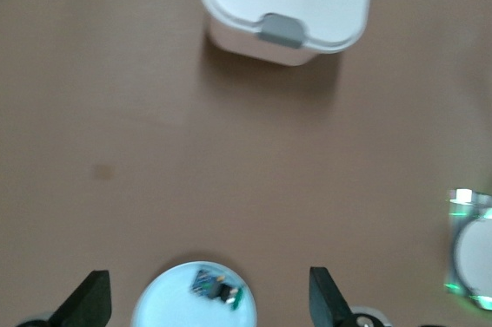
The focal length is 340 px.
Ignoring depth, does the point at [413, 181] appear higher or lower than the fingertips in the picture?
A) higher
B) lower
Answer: A
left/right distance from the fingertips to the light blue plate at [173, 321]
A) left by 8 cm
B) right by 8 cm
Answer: A
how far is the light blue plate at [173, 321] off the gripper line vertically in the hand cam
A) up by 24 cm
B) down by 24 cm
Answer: B
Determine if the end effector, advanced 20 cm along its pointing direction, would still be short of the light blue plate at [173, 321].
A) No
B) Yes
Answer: B
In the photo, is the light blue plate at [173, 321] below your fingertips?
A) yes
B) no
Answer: A
